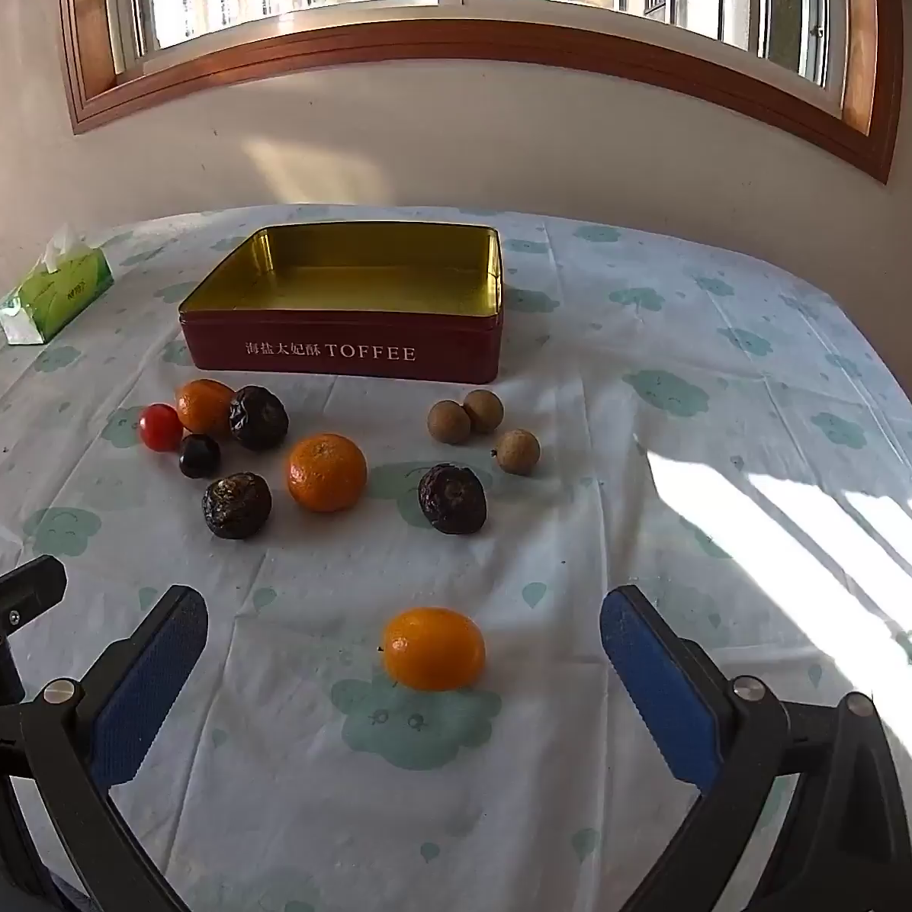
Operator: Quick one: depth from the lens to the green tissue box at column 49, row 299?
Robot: 39 cm.
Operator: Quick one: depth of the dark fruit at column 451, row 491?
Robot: 23 cm.
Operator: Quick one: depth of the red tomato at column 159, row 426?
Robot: 26 cm.
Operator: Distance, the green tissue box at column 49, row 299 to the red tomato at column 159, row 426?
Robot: It comes to 31 cm.
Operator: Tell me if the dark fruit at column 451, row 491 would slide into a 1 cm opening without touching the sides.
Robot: No.
